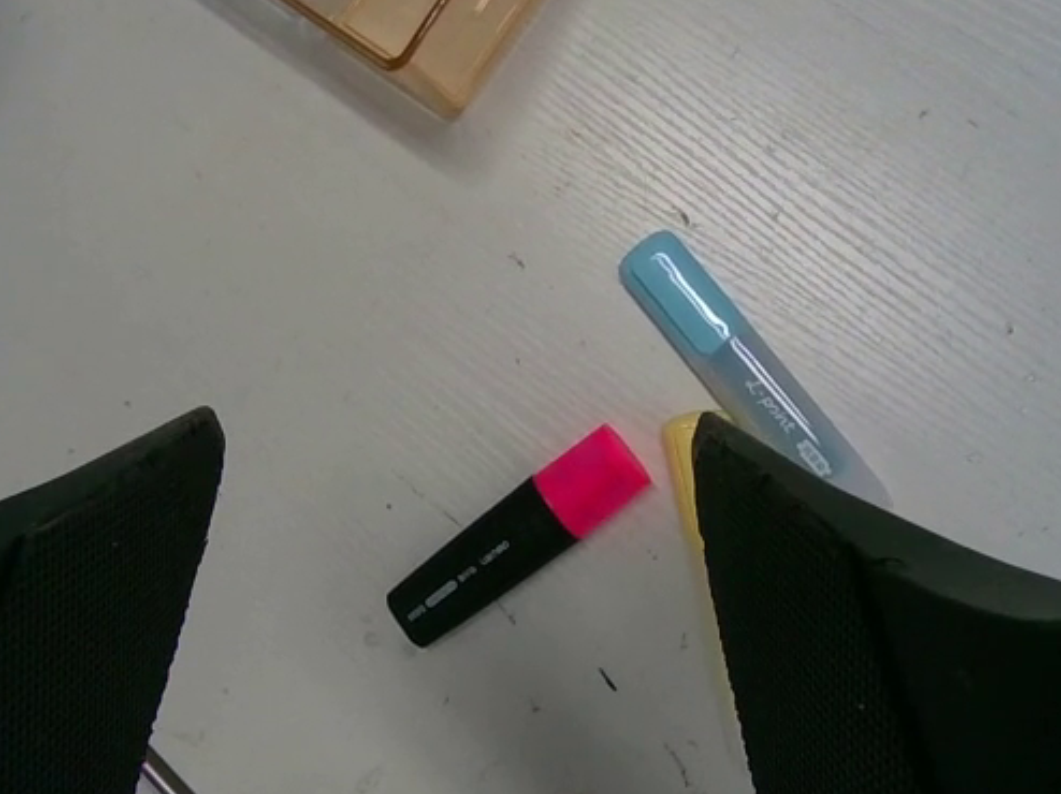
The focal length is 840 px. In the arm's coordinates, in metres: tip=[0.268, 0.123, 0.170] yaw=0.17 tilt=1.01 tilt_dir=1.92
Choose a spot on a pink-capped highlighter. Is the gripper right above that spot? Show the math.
Pink-capped highlighter: at (598, 475)
Going straight down, the gripper lands at: (587, 428)
Gap right in the picture: about 0.006 m
Gap up in the picture: about -0.015 m
Picture right, in the arm's axes = (cos(yaw), sin(yaw)) = (cos(0.17), sin(0.17)) = (0.986, 0.169)
Picture up, in the arm's axes = (-sin(yaw), cos(yaw)) = (-0.169, 0.986)
Move = gap right * picture right + gap up * picture up = 0.006 * (0.986, 0.169) + (-0.015) * (-0.169, 0.986) = (0.008, -0.014) m
Target = tip + move = (0.268, 0.123) + (0.008, -0.014) = (0.276, 0.109) m
Distance to move = sqrt(0.008^2 + (-0.014)^2) = 0.016 m
Lined up (within 0.02 m)? 0.016 < 0.02, so yes
